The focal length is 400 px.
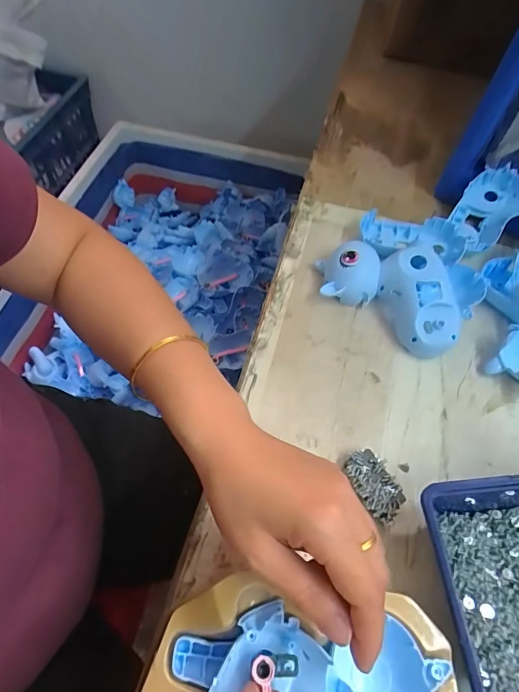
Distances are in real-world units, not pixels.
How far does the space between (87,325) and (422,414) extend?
0.304 metres

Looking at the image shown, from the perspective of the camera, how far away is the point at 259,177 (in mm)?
1096

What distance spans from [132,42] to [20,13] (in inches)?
12.45

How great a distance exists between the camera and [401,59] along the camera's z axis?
0.795 meters

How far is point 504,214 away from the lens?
0.497 m

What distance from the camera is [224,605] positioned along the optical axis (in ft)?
0.803

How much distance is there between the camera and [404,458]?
356mm

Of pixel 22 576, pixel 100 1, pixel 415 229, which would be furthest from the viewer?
pixel 100 1

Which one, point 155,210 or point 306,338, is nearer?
point 306,338

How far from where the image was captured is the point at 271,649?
248 millimetres

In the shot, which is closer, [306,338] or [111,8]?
[306,338]

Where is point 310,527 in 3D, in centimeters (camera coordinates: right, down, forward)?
(2.5, 8.9, 19.6)

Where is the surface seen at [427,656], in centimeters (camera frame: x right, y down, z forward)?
(10.0, 18.6, 24.0)

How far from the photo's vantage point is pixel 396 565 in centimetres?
30.9

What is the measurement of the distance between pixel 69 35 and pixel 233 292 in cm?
106.1

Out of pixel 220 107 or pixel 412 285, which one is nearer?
pixel 412 285

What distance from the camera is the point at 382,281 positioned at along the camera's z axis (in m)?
0.422

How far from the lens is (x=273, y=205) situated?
106.7cm

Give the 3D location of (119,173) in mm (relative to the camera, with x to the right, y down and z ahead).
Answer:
(-374, -461, 1072)

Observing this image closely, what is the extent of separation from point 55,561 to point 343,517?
24.8cm

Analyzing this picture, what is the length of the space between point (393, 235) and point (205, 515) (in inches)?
15.25

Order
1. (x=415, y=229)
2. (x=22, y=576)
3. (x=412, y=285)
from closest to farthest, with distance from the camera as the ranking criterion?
(x=22, y=576) < (x=412, y=285) < (x=415, y=229)

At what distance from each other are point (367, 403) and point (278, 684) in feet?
0.733
